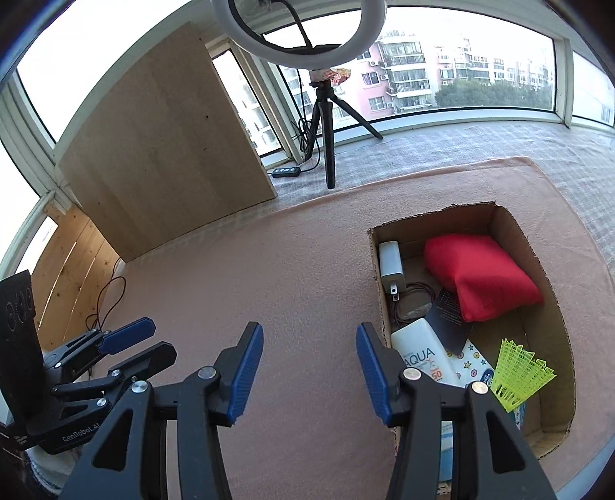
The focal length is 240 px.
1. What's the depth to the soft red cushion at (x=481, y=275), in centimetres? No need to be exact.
16 centimetres.
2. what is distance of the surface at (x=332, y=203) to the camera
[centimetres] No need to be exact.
38 centimetres.
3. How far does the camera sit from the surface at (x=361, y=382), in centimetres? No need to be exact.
22 centimetres.
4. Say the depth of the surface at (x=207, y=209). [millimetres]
467 millimetres.
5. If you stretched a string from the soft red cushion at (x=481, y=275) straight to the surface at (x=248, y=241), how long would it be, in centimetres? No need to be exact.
35 centimetres.
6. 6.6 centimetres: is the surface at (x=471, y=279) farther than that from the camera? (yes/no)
Yes.
